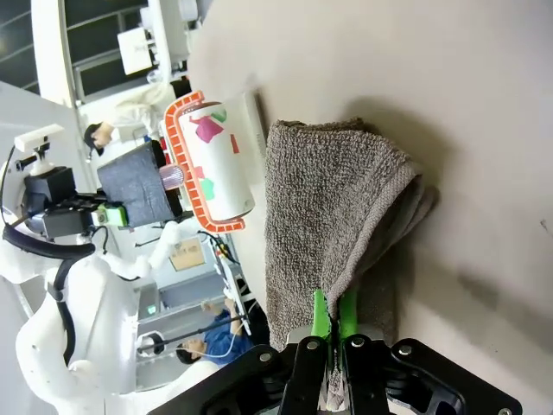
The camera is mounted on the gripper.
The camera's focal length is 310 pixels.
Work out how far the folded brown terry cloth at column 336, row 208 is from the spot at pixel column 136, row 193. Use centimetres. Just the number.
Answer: 24.8
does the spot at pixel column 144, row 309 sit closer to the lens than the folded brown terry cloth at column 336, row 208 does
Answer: No
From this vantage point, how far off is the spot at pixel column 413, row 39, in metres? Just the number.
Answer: 0.099
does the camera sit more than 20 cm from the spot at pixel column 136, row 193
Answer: Yes
